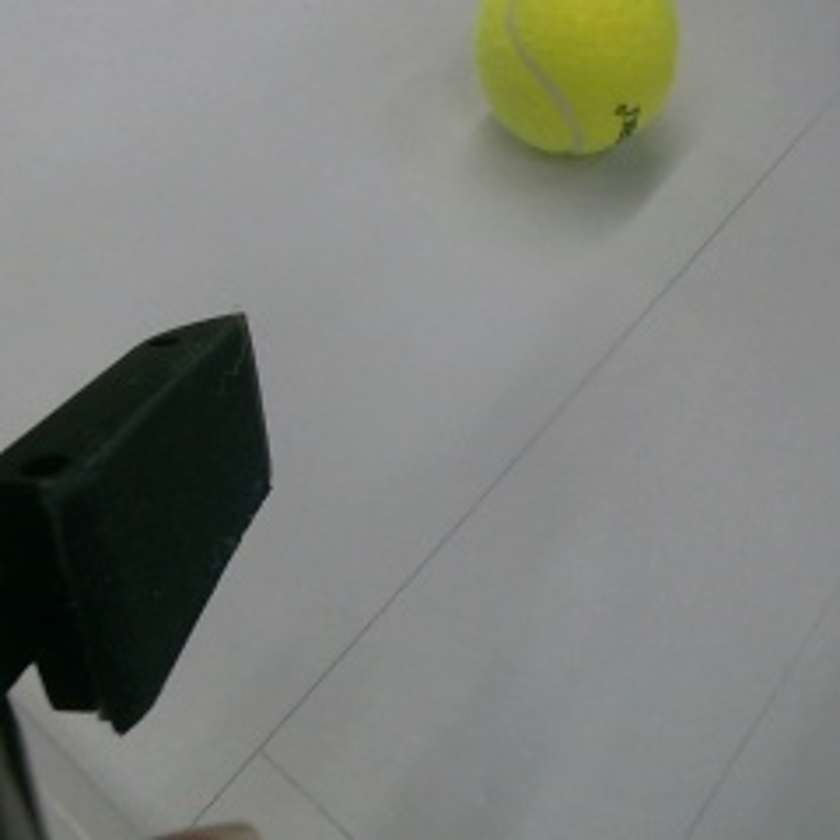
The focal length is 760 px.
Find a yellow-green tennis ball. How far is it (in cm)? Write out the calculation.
Location: (579, 57)
Opposite edges: (481, 77), (670, 77)
Size in the image = 670 - 481 = 189 px
Physical size: about 6.0 cm
Distance from the camera = focal length * physical size / size in the image = 760 * 6.0 / 189 = 24.1 cm
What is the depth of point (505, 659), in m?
0.191
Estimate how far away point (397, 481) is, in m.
0.212
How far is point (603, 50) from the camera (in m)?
0.221
